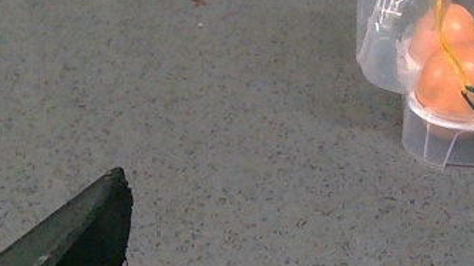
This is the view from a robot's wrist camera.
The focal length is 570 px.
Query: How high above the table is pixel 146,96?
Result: Measured up from the table, pixel 146,96 is at 0.0 inches.
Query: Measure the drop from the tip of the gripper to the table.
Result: The tool tip's height over the table is 5.2 inches.
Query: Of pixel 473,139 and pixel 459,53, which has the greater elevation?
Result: The one that's higher is pixel 459,53.
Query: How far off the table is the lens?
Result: The camera is 8.0 inches above the table.
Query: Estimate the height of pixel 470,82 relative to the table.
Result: Measured up from the table, pixel 470,82 is at 2.0 inches.
